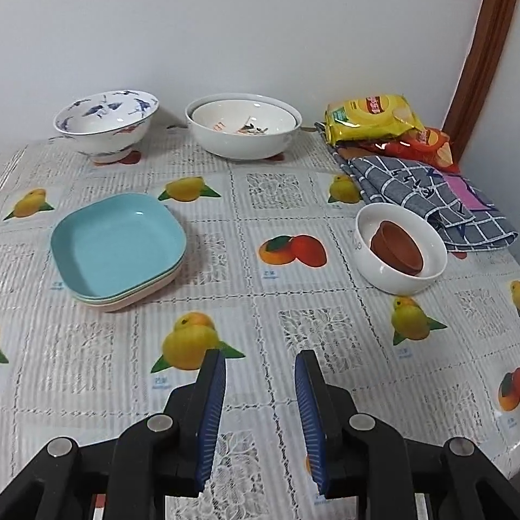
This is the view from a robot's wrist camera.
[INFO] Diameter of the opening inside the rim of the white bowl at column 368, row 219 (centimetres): 11.5
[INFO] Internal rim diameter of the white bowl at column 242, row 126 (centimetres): 18.5
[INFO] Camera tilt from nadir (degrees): 43
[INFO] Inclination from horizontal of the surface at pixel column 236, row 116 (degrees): 51
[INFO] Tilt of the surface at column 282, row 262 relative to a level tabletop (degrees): 0
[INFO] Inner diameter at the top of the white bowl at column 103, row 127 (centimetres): 16.6
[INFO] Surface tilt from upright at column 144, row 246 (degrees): 84
